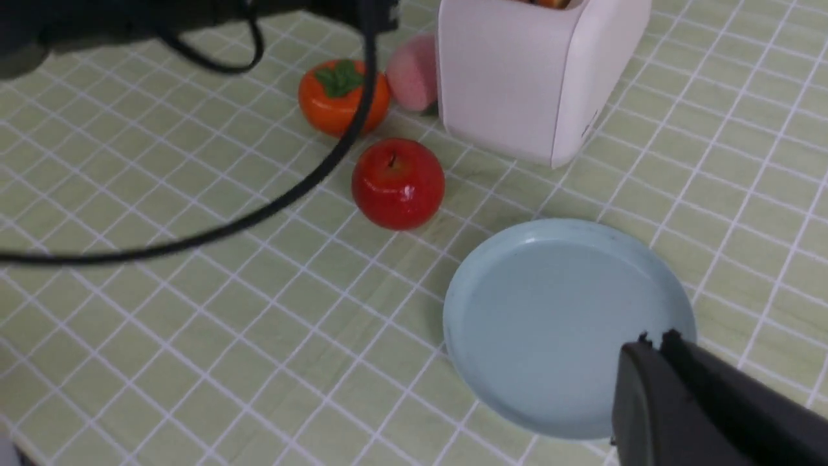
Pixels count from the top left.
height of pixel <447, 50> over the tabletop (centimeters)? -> 12.7
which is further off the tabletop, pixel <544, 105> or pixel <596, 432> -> pixel <544, 105>
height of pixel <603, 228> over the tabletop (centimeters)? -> 1.7
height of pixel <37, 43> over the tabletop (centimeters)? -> 29.6
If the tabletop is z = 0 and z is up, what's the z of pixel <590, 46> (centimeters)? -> 14.6
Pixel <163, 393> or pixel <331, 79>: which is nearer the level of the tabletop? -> pixel <163, 393>
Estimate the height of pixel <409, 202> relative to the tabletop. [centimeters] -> 5.4
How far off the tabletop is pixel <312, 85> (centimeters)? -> 6.1
